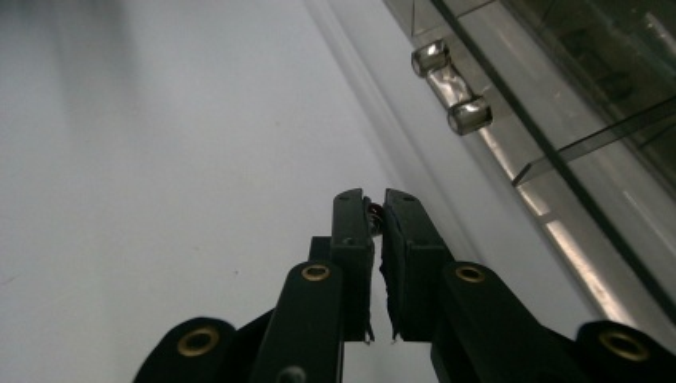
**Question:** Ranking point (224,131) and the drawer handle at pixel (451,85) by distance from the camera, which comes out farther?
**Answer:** Point (224,131)

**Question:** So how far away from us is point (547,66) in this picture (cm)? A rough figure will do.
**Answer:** 17 cm

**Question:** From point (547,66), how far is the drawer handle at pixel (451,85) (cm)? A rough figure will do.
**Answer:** 8 cm

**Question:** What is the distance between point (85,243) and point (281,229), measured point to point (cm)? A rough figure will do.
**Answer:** 10 cm

